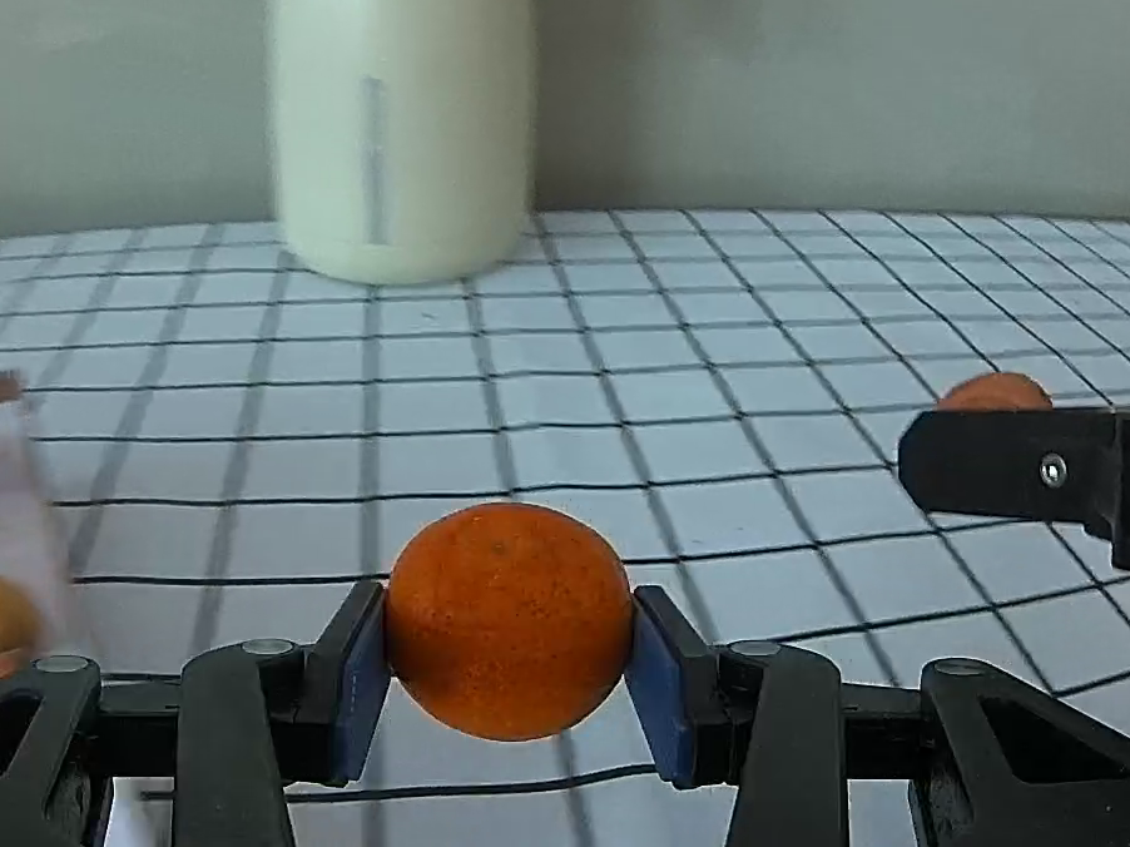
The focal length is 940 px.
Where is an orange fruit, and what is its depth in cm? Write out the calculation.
Pixel: (507, 604)
Endpoints: (509, 504), (509, 739)
Apparent span = 739 − 504 = 235 px
True span ≈ 3.4 cm
Depth = focal length × true span ÷ apparent span = 940 × 3.4 ÷ 235 = 13.6 cm
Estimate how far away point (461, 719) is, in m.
0.128
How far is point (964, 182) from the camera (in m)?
0.608
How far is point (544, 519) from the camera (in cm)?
13.7
